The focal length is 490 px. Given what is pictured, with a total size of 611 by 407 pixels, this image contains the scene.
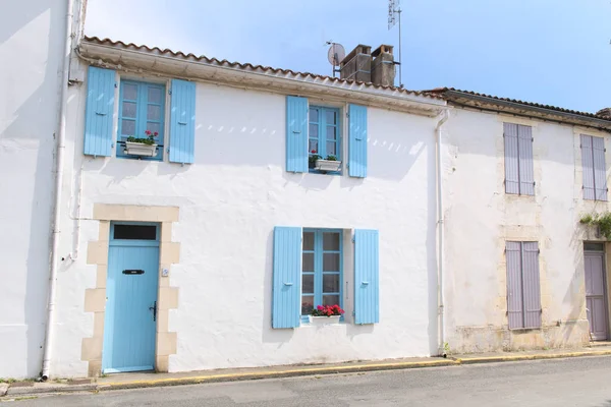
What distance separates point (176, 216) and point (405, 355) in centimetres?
471

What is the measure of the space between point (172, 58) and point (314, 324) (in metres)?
4.74

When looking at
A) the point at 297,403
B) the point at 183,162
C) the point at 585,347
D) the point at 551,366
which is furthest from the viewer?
the point at 585,347

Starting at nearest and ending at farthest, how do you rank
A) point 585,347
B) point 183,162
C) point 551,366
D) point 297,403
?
1. point 297,403
2. point 183,162
3. point 551,366
4. point 585,347

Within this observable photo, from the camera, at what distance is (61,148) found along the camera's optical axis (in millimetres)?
6855

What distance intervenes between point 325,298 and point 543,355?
460cm

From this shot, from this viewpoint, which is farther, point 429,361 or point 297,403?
point 429,361

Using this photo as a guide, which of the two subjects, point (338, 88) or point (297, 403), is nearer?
point (297, 403)

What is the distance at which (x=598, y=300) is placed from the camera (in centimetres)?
1127

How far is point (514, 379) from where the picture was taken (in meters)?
7.83

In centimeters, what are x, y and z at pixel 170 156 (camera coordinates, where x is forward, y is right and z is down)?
(746, -205, -72)

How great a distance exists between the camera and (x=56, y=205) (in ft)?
22.2

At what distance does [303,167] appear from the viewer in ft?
27.3

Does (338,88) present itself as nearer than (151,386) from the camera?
No

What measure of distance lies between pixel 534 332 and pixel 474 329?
5.22 ft

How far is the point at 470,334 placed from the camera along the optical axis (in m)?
9.44

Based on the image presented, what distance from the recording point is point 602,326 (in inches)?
444

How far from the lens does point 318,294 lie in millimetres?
8492

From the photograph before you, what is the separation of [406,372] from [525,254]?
4064 mm

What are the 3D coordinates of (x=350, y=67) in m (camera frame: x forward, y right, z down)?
(10.90, 1.00, -3.01)

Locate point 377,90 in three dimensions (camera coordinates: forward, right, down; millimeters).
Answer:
(8758, 1278, -2022)

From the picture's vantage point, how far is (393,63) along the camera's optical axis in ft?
33.3

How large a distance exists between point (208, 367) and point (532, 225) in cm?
725
